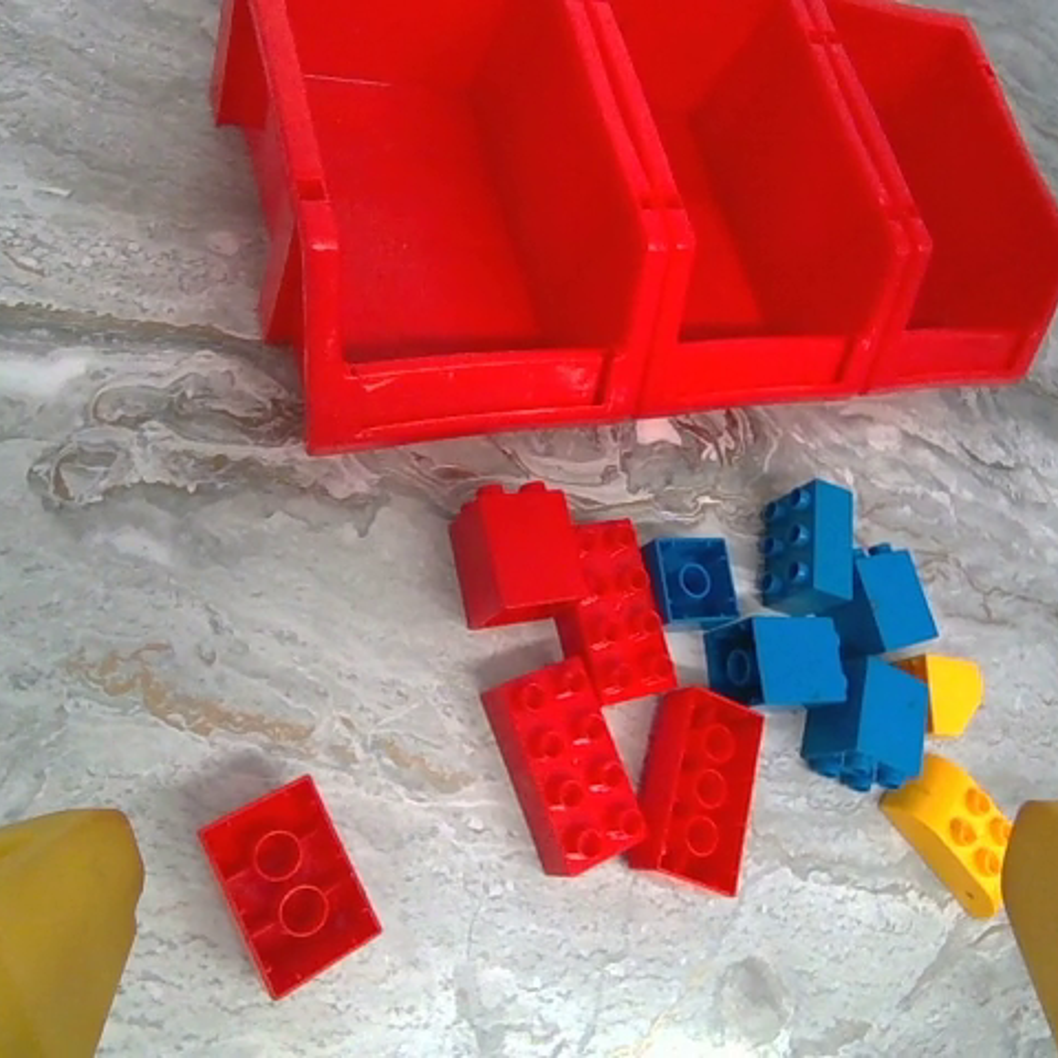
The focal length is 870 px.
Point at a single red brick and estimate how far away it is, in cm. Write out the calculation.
Location: (289, 882)
Opposite edges: (251, 803), (328, 967)
Size in pixels = sqrt((328 - 251)^2 + (967 - 803)^2) = 181 px
Physical size: about 4.7 cm
Distance = focal length * physical size / size in pixels = 870 * 4.7 / 181 = 22.6 cm
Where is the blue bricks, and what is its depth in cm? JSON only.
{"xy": [774, 657], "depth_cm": 31.0}
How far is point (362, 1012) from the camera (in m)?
0.246
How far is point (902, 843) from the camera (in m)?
0.348
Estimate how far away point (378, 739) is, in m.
0.273
